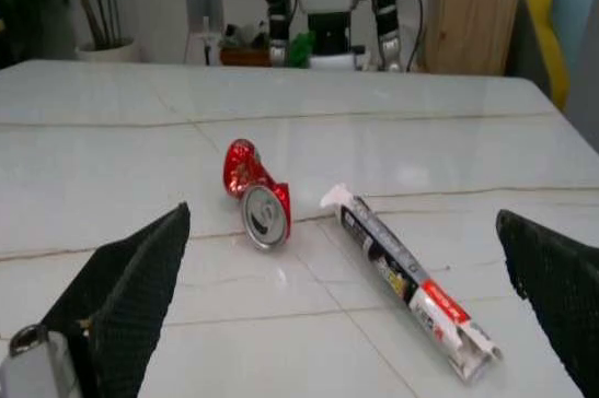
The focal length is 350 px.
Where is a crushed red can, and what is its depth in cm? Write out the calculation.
Location: (265, 198)
Edges: (235, 141), (283, 242)
Apparent span = √((283 - 235)² + (242 - 141)²) = 112 px
True span ≈ 11.9 cm
Depth = focal length · true span / apparent span = 350 · 11.9 / 112 = 37.2 cm
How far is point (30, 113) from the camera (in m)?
0.705
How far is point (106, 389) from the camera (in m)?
0.072
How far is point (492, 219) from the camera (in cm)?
40.6
